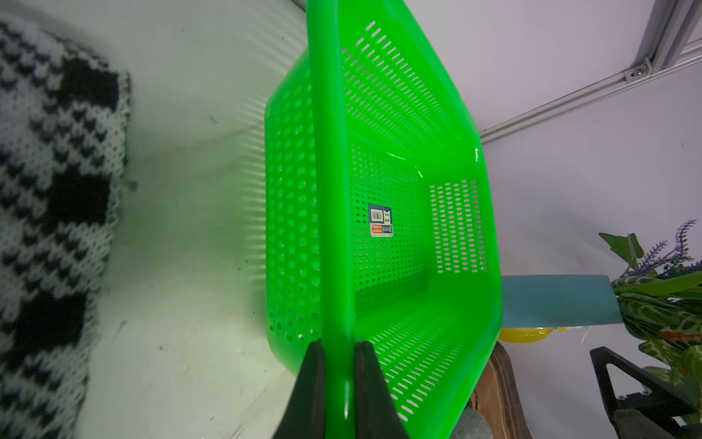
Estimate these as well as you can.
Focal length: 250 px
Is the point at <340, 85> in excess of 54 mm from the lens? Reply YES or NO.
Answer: YES
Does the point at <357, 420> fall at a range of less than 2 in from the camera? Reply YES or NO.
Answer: NO
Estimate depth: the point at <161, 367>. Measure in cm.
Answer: 14.3 cm
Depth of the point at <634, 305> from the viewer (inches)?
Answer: 14.7 in
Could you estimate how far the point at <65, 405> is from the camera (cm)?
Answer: 10.2 cm
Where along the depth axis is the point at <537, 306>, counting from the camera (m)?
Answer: 0.456 m
